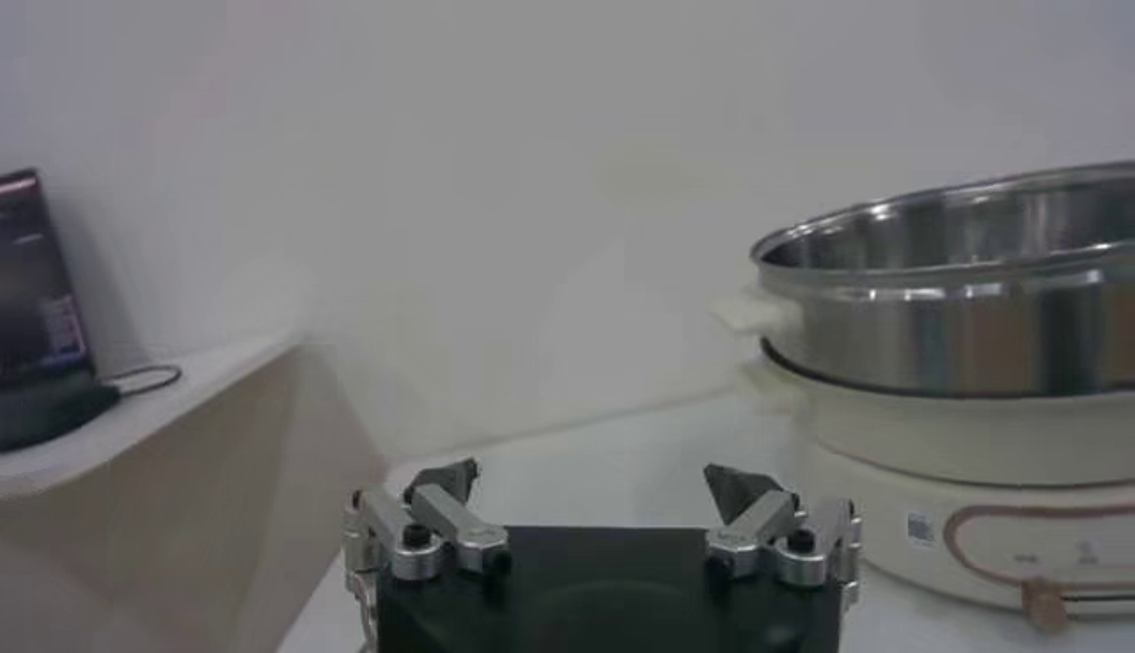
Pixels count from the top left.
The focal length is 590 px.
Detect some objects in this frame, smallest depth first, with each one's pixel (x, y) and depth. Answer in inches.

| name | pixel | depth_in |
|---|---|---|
| white electric steamer pot | [953, 364] | 12.3 |
| black laptop | [50, 387] | 19.6 |

